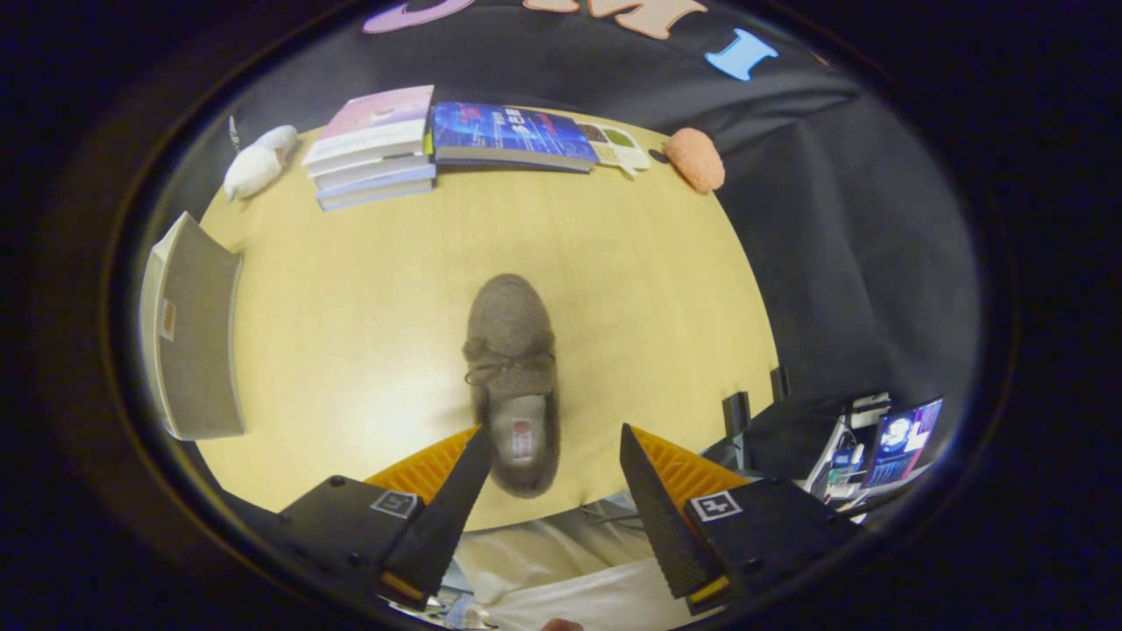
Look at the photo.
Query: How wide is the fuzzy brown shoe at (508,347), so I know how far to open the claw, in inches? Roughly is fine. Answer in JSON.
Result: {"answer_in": 3}
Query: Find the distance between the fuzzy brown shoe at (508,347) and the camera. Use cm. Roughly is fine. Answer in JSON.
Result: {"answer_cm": 23}
